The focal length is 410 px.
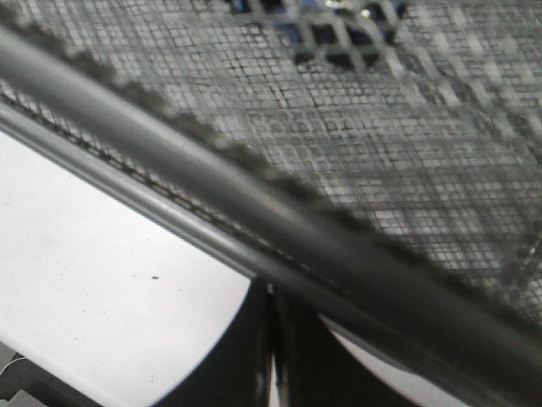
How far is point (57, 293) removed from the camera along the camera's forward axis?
0.203 m

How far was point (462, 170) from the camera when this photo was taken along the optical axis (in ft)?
0.581

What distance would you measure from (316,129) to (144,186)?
76 millimetres

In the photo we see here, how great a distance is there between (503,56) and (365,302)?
0.141 m

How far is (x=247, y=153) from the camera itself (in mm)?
158

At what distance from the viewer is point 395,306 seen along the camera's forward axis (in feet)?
0.355

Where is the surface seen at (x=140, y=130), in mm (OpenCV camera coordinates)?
(-42, -20, 131)

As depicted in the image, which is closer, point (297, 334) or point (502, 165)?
point (297, 334)

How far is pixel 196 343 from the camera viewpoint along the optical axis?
204 millimetres

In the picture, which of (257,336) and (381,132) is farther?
(381,132)

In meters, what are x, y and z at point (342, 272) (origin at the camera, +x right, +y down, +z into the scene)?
(0.018, 0.021, 0.110)

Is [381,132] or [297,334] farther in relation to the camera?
[381,132]

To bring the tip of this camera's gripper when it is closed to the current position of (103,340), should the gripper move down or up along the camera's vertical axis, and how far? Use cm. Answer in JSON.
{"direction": "down", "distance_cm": 3.9}

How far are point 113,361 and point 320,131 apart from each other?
14.7cm

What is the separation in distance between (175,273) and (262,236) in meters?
0.107

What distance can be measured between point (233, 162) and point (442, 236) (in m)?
0.096

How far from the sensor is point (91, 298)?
0.205 meters

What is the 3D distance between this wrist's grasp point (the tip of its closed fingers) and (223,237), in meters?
0.025

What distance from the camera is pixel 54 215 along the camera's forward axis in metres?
0.204

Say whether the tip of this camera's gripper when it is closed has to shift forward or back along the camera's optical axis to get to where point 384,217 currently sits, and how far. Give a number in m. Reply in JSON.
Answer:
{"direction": "forward", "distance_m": 0.055}

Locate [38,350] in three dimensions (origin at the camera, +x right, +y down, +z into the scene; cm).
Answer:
(-11.1, 7.4, 19.8)

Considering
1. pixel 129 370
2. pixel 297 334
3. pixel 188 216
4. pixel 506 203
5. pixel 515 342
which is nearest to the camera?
pixel 297 334

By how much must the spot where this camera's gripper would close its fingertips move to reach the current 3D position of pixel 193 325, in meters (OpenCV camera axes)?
(-0.041, 0.033, 0.089)

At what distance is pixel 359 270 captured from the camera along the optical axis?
10.9 centimetres

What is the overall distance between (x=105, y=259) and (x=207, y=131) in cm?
9.3

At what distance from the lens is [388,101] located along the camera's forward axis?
183 millimetres

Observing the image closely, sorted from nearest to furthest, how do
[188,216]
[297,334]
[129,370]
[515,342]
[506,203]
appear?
[297,334] < [515,342] < [188,216] < [506,203] < [129,370]
